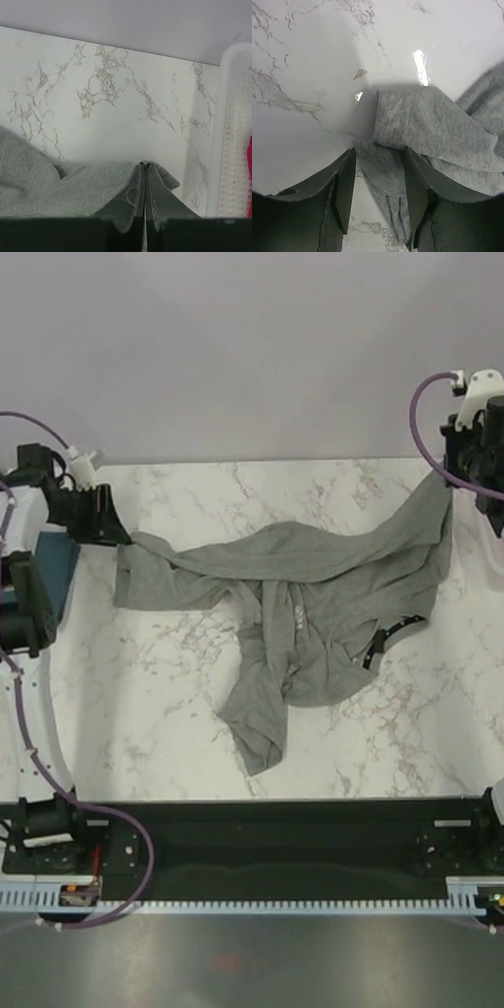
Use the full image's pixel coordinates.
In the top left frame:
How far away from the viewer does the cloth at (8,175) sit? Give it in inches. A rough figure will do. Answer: The camera is 15 in from the cloth at (8,175).
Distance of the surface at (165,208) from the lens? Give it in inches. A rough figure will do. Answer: Somewhere near 3 in.
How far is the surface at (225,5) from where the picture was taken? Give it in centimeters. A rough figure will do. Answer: The depth is 32 cm.
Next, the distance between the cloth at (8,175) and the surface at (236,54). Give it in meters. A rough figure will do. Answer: They're about 0.36 m apart.
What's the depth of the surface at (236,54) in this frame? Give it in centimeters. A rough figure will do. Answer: Its depth is about 33 cm.
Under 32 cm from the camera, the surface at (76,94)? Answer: no
